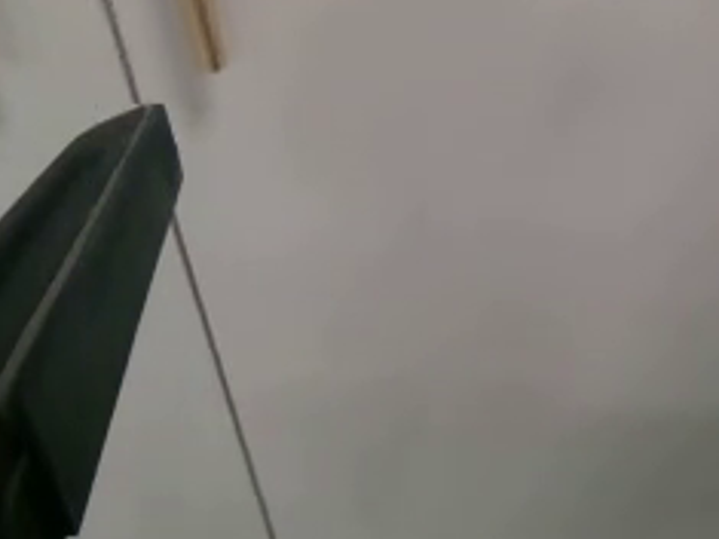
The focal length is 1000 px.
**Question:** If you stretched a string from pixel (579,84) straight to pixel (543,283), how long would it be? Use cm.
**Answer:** Somewhere around 10.9 cm.

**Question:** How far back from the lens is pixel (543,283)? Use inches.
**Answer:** 17.2 in.

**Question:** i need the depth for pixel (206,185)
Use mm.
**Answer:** The camera is 406 mm from pixel (206,185).

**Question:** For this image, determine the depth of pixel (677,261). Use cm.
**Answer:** The depth is 42.2 cm.

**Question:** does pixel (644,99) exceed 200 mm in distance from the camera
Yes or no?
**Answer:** Yes

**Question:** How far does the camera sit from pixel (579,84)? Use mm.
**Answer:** The camera is 357 mm from pixel (579,84).

